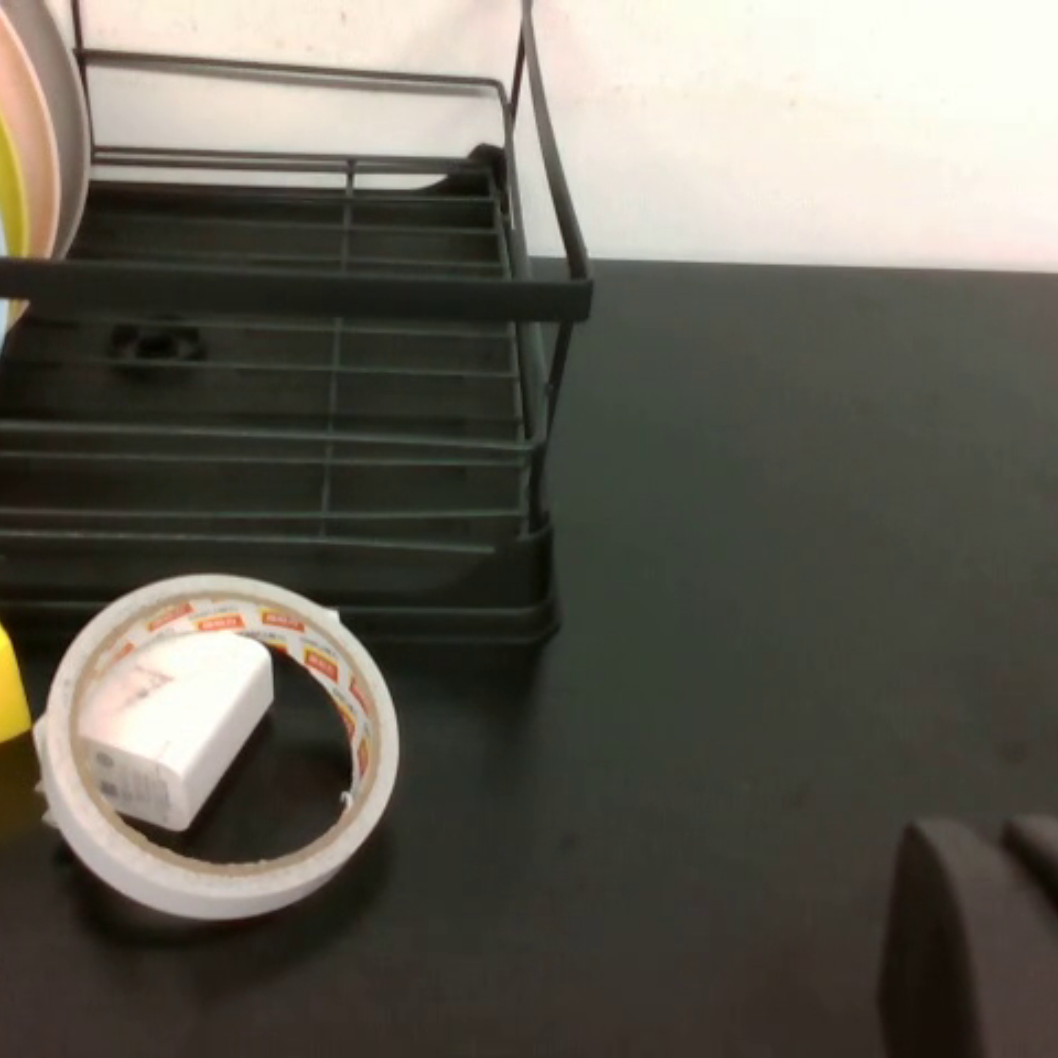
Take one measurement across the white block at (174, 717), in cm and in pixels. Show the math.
Actual size ≈ 4.3 cm
Endpoints: (106, 672), (234, 758)
Size in pixels = √((234 - 106)² + (758 - 672)²) = 154 px
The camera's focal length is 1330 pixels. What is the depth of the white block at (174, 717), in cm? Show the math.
Depth = focal length × actual size / size in pixels = 1330 × 4.3 / 154 = 37.1 cm
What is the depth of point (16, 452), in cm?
47.0
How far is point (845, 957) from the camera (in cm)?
36.6
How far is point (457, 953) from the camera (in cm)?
35.6
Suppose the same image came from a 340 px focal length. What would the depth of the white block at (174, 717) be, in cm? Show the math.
Depth = focal length × actual size / size in pixels = 340 × 4.3 / 154 = 9.5 cm
